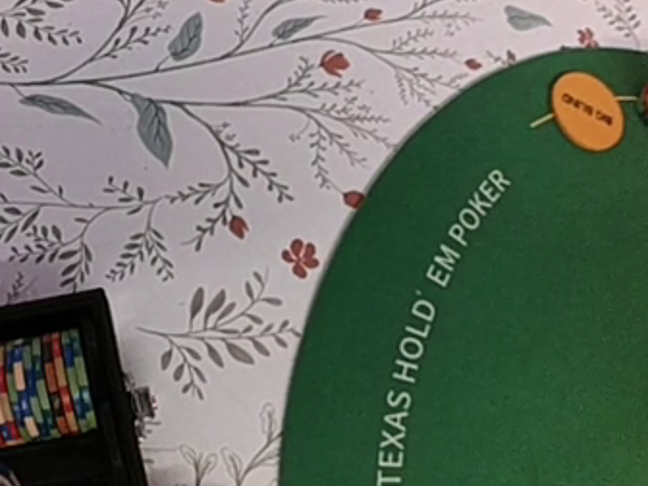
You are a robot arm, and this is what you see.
Tell me the distance from the camera to the point at <197, 18>. roughly 31.8 cm
What distance is the point at <319, 251> from the camera at? roughly 29.6 cm
what's the real distance the point at <286, 238> to the point at <49, 479> roughly 14.6 cm
Checking: how far is the point at <548, 236> from the point at <197, 18>? roughly 21.1 cm
